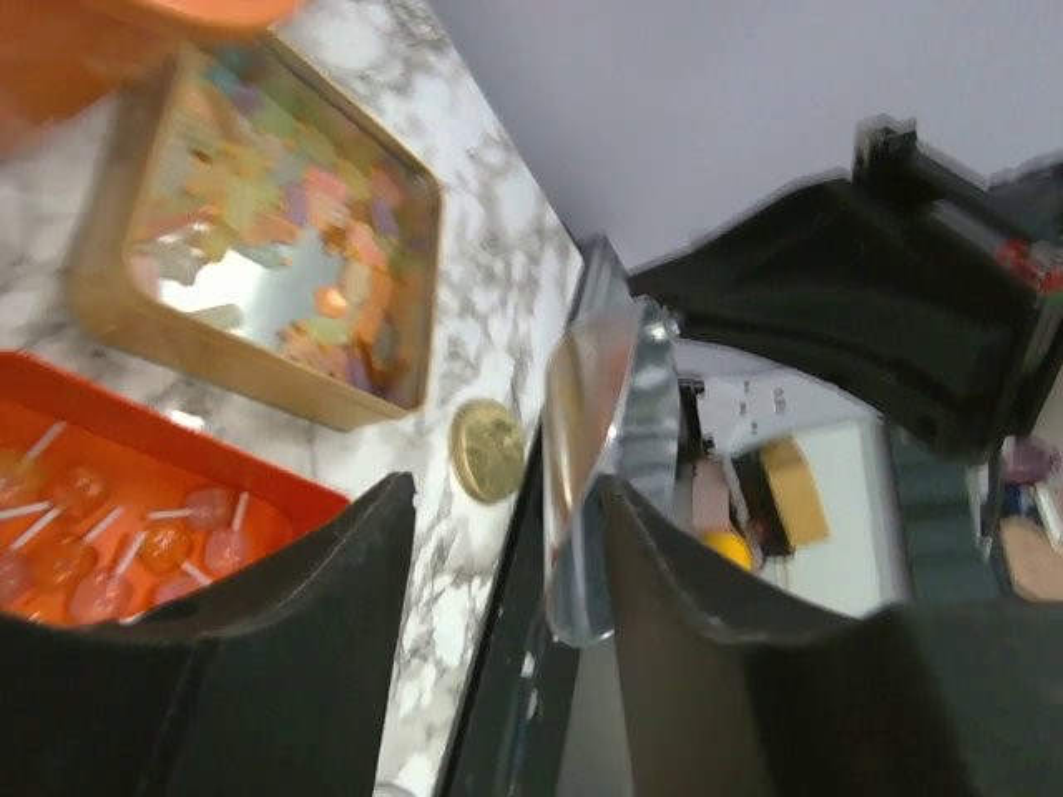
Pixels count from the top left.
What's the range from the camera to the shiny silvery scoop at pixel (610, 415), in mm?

About 170 mm.

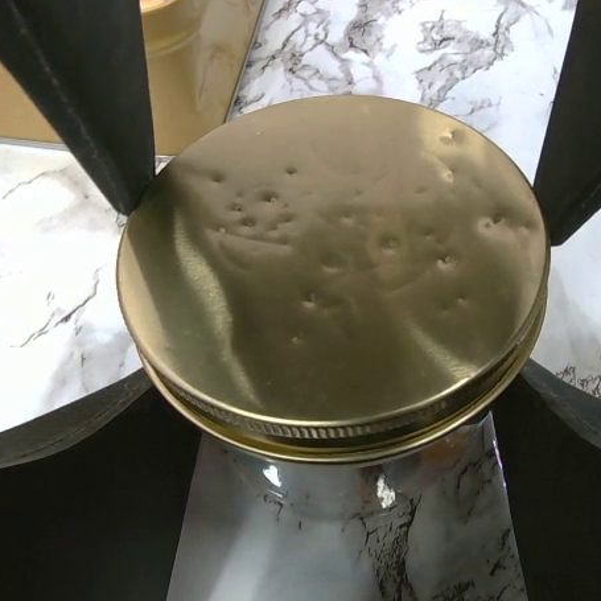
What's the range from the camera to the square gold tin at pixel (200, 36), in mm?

About 166 mm.

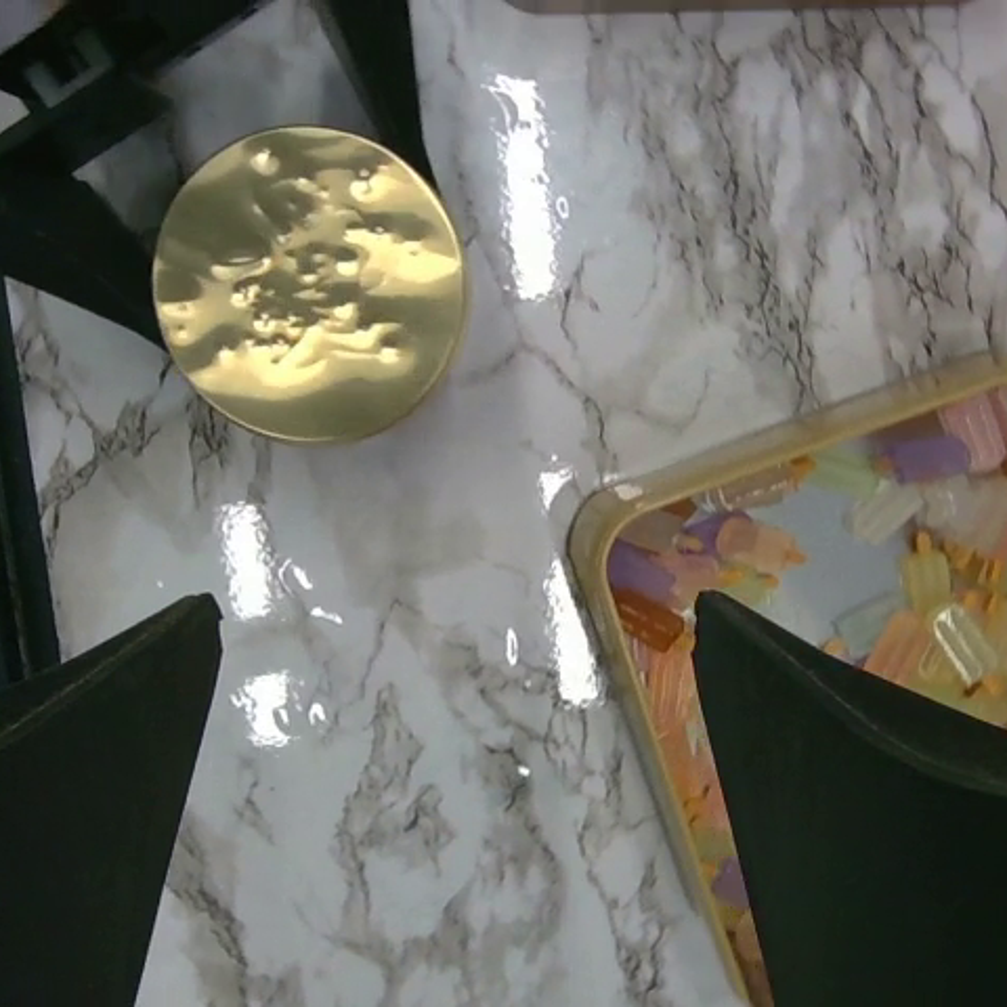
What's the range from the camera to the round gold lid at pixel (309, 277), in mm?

About 211 mm.

